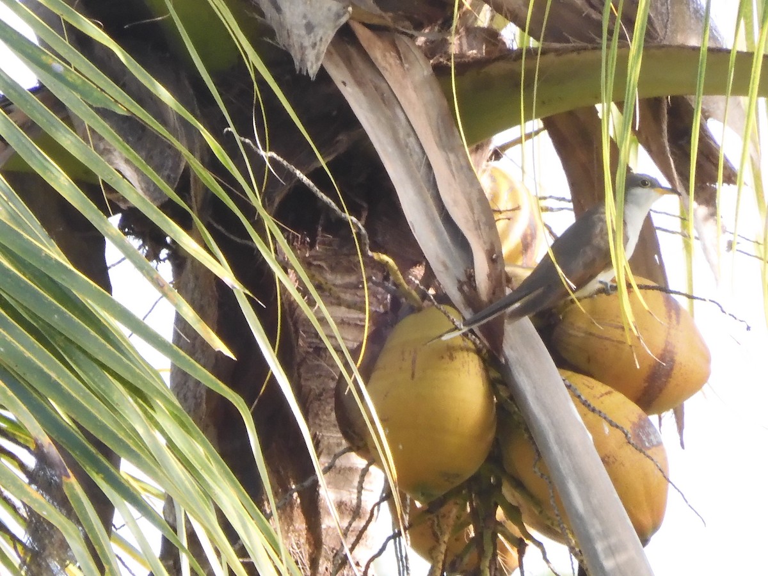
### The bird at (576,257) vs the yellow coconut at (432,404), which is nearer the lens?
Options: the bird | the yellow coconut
the yellow coconut

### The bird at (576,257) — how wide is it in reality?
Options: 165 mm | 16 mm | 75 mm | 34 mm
75 mm

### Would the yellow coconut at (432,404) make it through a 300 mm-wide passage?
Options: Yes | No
Yes

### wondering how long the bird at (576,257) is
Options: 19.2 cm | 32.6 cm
32.6 cm

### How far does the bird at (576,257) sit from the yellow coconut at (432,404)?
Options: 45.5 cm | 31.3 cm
45.5 cm

